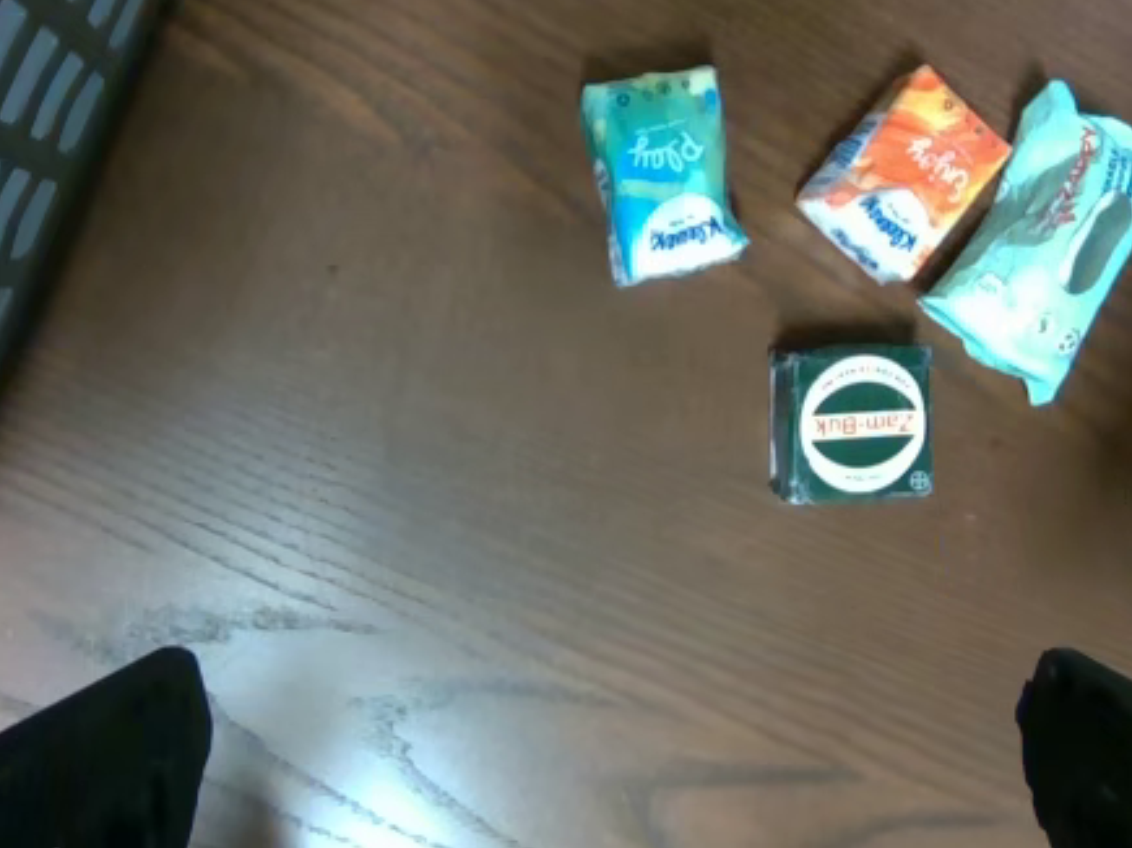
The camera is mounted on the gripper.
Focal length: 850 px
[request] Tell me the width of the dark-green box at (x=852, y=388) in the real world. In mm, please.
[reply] 65 mm
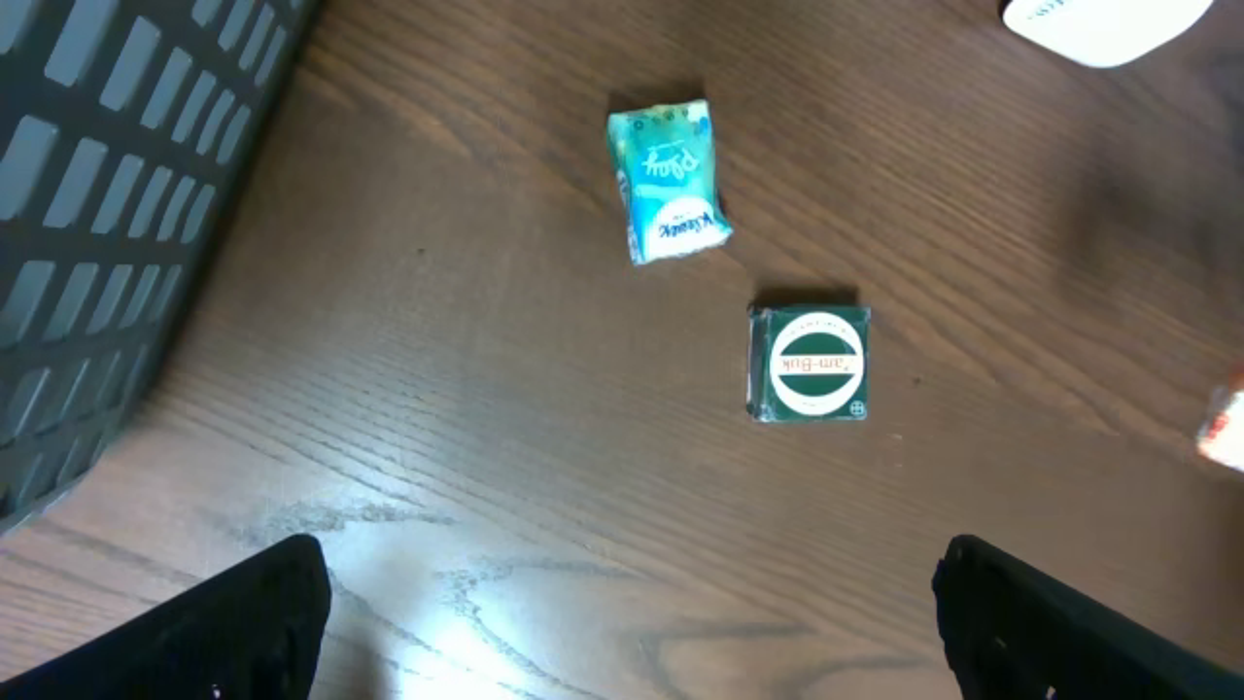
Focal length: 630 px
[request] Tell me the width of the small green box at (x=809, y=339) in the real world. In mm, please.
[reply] 67 mm
